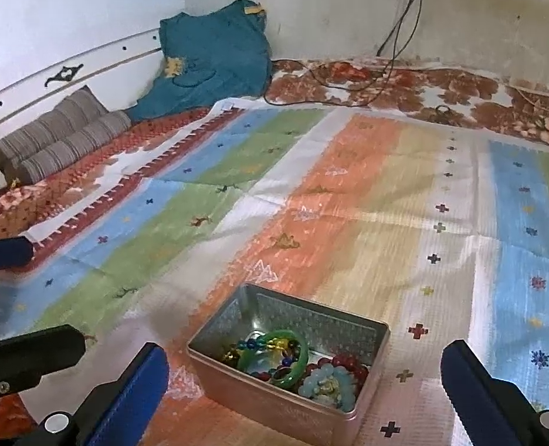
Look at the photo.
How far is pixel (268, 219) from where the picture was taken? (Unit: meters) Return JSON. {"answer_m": 0.511}
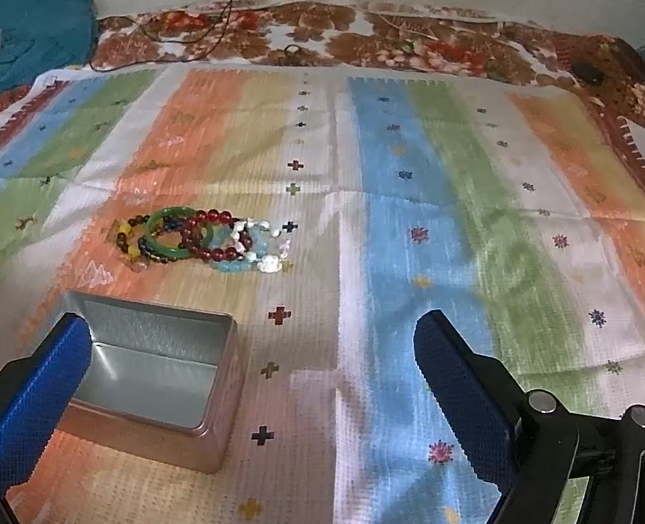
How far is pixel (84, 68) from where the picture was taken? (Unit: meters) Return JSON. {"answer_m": 0.754}
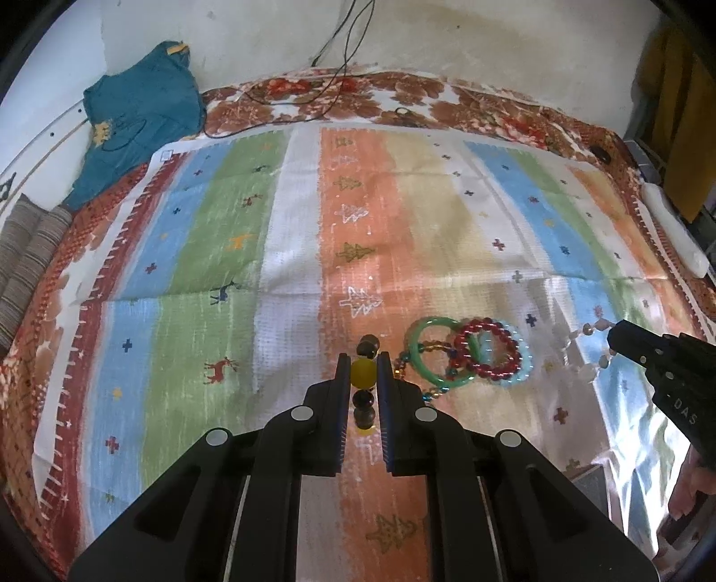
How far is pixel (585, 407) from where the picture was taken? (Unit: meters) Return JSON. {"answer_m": 0.207}
